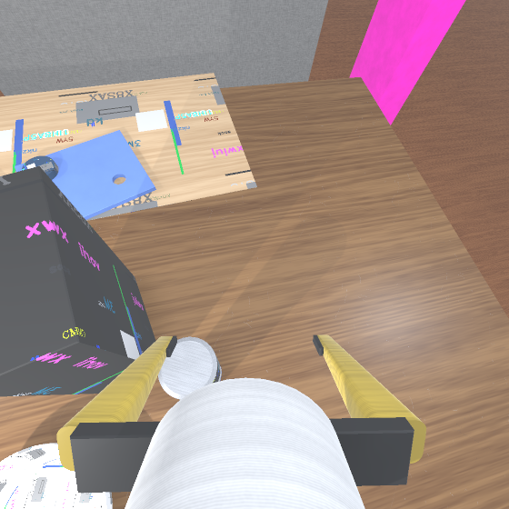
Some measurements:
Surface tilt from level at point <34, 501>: 0 deg
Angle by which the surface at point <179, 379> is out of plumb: 90 deg
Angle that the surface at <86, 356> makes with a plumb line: 0 deg
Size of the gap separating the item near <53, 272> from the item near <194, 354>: 2.1cm
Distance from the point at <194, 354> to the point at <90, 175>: 39.6cm
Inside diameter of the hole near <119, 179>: 2.3cm
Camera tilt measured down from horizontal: 64 deg
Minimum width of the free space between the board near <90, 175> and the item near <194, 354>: 27.8cm
